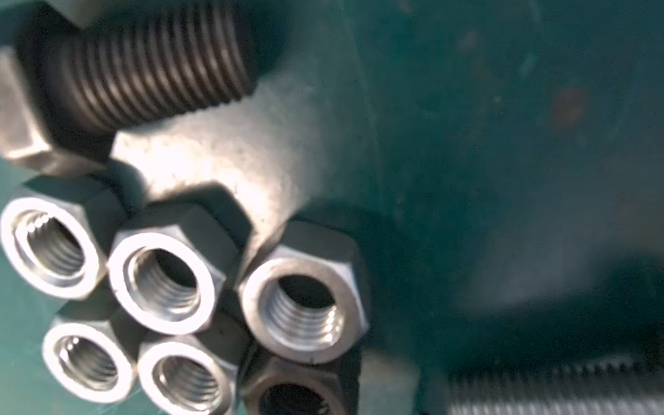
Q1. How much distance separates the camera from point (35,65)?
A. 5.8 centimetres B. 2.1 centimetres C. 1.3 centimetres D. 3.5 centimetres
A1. A

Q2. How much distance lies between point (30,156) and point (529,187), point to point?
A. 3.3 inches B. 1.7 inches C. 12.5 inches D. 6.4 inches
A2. A

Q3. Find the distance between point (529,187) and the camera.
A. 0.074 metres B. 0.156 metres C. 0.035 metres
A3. A

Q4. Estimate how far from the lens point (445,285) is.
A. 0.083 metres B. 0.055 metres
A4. A

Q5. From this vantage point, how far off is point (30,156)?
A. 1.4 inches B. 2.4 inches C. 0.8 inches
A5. B

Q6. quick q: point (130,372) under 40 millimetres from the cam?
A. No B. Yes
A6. A

